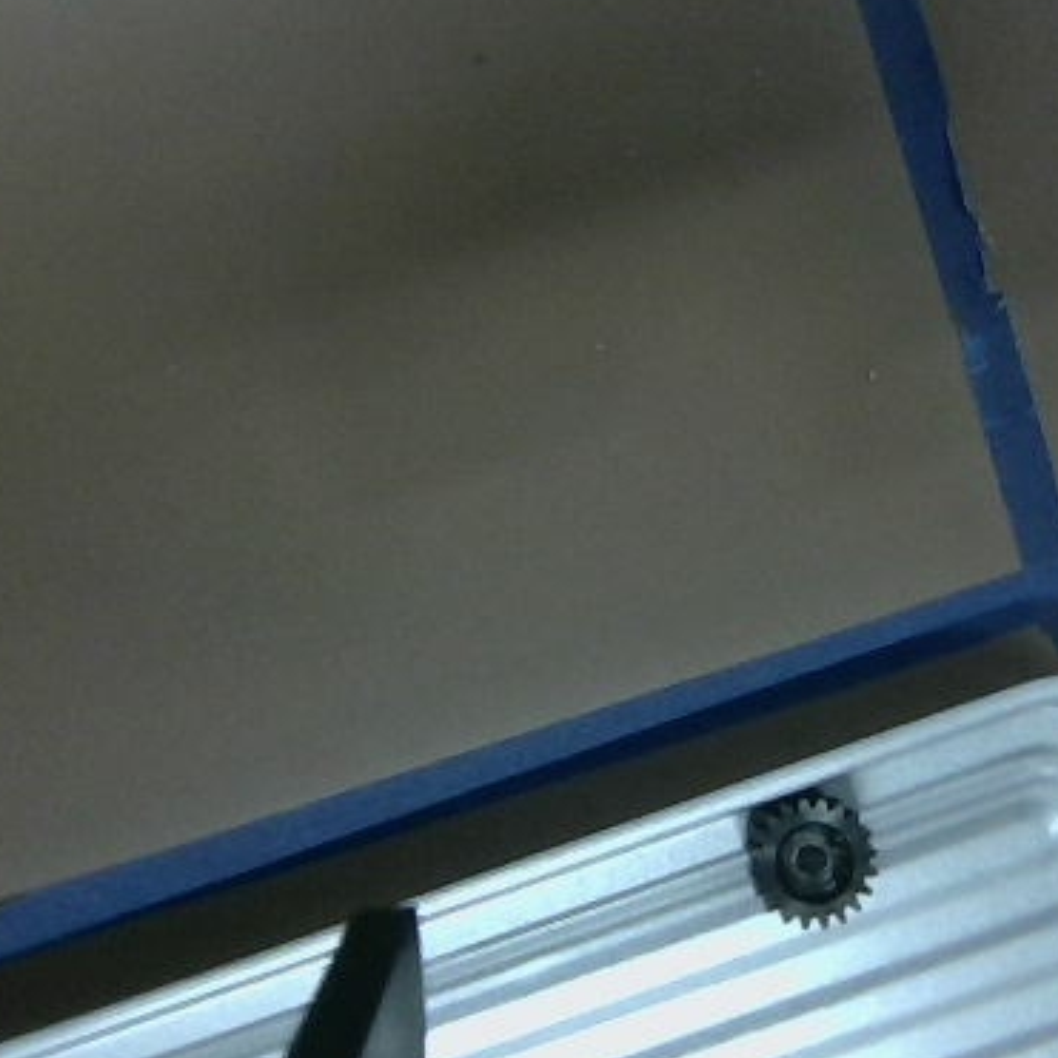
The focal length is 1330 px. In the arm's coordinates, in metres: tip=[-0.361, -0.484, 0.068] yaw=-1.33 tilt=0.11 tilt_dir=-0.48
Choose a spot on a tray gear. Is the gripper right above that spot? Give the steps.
Tray gear: pixel (811, 859)
Where the gripper would land: (697, 824)
Offset right in the image ~ 0.020 m
Offset up in the image ~ -0.008 m
Image right, in the arm's axes = (cos(yaw), sin(yaw)) = (cos(-1.33), sin(-1.33)) = (0.238, -0.971)
Image up, in the arm's axes = (-sin(yaw), cos(yaw)) = (0.971, 0.238)
Move = offset right * image right + offset up * image up = 0.020 * (0.238, -0.971) + (-0.008) * (0.971, 0.238) = (-0.003, -0.021) m
Goal = tip + move = (-0.361, -0.484) + (-0.003, -0.021) = (-0.364, -0.505) m
Length of the move = sqrt((-0.003)**2 + (-0.021)**2) = 0.021 m
Lined up (within 0.02 m)? 0.021 >= 0.02, so no
